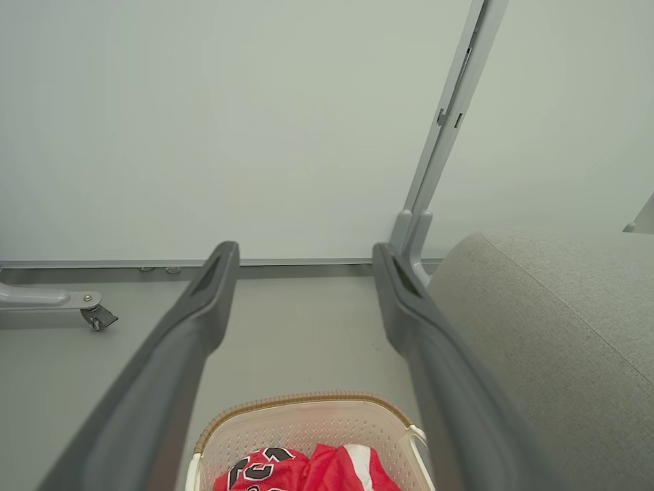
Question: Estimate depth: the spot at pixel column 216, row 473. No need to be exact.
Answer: Close to 44 cm.

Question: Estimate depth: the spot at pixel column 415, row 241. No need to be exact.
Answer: Close to 95 cm.

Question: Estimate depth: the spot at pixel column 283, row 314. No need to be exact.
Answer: Close to 82 cm.

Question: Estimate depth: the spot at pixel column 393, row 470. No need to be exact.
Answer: Close to 49 cm.

